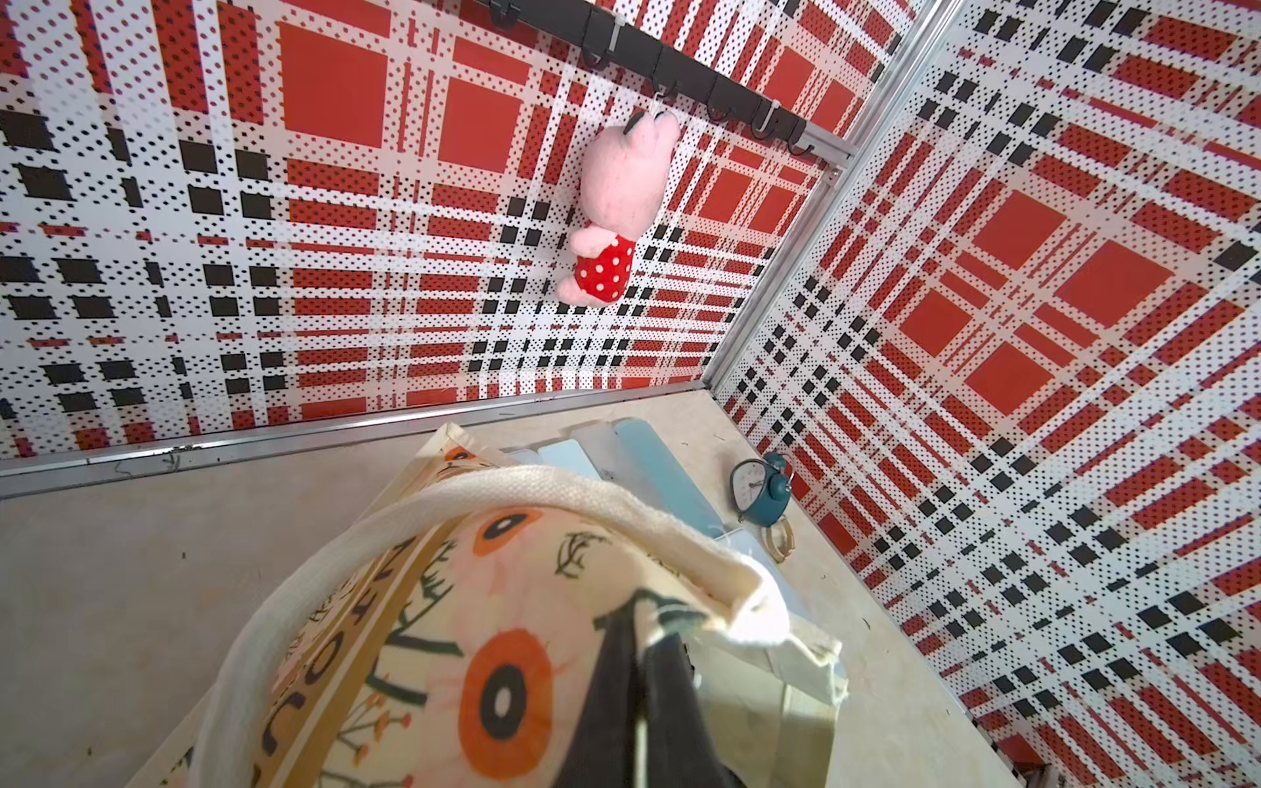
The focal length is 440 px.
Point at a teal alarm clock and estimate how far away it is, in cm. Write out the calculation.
Pixel: (759, 477)
Edges: (734, 501), (791, 482)
Size in the image = √((791 − 734)² + (501 − 482)²) = 60 px
Physical size ≈ 9.2 cm
Distance = focal length × physical size / size in the image = 440 × 9.2 / 60 = 67.5 cm
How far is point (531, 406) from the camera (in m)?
0.707
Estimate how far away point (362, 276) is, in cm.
46.4
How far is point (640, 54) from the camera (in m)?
0.408
